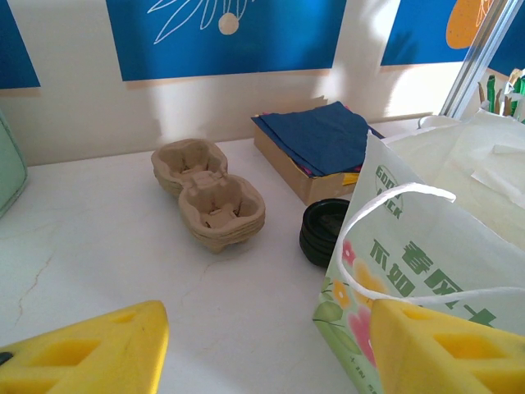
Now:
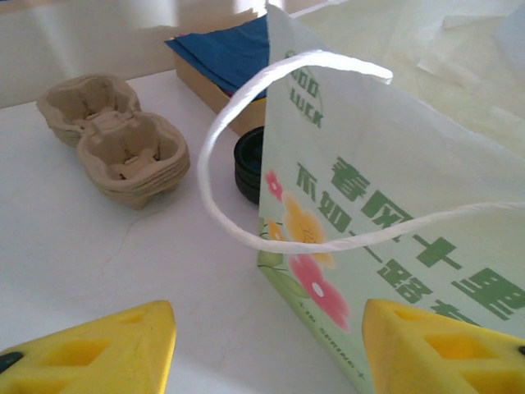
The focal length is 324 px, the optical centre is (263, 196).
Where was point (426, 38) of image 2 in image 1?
[479, 158]
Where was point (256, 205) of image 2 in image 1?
[315, 265]
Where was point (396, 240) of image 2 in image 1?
[449, 306]
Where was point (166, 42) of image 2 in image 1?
[252, 118]
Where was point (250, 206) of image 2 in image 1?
[310, 265]
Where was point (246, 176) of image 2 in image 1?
[311, 239]
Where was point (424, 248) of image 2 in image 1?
[471, 315]
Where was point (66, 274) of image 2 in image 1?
[153, 299]
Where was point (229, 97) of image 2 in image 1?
[301, 170]
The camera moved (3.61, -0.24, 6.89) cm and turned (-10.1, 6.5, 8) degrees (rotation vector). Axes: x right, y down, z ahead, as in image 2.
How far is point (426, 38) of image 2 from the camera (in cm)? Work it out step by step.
In image 1: (479, 158)
Lens distortion: small
With the camera's turn undone = (479, 158) rotated by (10.1, -6.5, -8) degrees = (426, 76)
Disparity in y = 76 − 38 = 38 px
Pixels from centre = 76 − 196 = -120 px
Depth = (focal length × move down − pixels from centre × move ahead) ÷ disparity = (324 × (-0.24) − (-120) × 6.89) ÷ 38 = (-77.76 − (-826.8)) ÷ 38 = 749.04 ÷ 38 = 19.7 cm
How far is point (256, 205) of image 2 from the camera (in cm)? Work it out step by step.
In image 1: (315, 265)
Lens distortion: small
With the camera's turn undone = (315, 265) rotated by (10.1, -6.5, -8) degrees = (282, 201)
Disparity in x = 282 − 256 = 26 px
Pixels from centre = 282 − 263 = 19 px
Depth = (focal length × move right − pixels from centre × move ahead) ÷ disparity = (324 × 3.61 − 19 × 6.89) ÷ 26 = (1169.64 − 130.91) ÷ 26 = 1038.73 ÷ 26 = 40.0 cm
